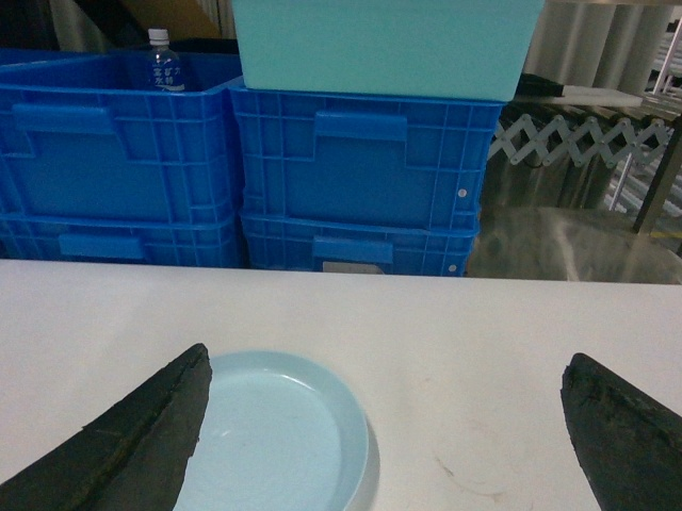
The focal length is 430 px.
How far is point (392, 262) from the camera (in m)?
0.57
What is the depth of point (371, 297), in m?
0.50
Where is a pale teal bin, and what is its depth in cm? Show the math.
Location: (384, 44)
Edges: (240, 51), (526, 51)
Size in pixels = 526 − 240 = 286 px
Physical size ≈ 29.9 cm
Distance from the camera = focal length × physical size / size in pixels = 430 × 29.9 / 286 = 45.0 cm
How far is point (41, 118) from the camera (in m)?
0.45
